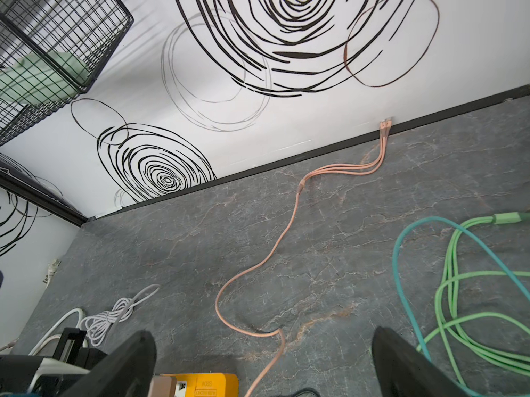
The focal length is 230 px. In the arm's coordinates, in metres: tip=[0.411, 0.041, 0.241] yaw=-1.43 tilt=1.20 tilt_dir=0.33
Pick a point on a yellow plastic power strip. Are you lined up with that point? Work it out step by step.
Yellow plastic power strip: pixel (206, 393)
Spot straight below the gripper: (352, 382)
Error right in the picture ≈ -0.174 m
Error up in the picture ≈ -0.005 m
Picture right, in the arm's axes = (cos(yaw), sin(yaw)) = (cos(-1.43), sin(-1.43)) = (0.140, -0.990)
Picture up, in the arm's axes = (-sin(yaw), cos(yaw)) = (0.990, 0.140)
Move = error right * picture right + error up * picture up = -0.174 * (0.140, -0.990) + (-0.005) * (0.990, 0.140) = (-0.029, 0.172) m
Goal = tip + move = (0.411, 0.041) + (-0.029, 0.172) = (0.382, 0.213) m
Distance to move = sqrt((-0.029)^2 + 0.172^2) = 0.174 m
Lined up (within 0.02 m)? 0.174 >= 0.02, so no
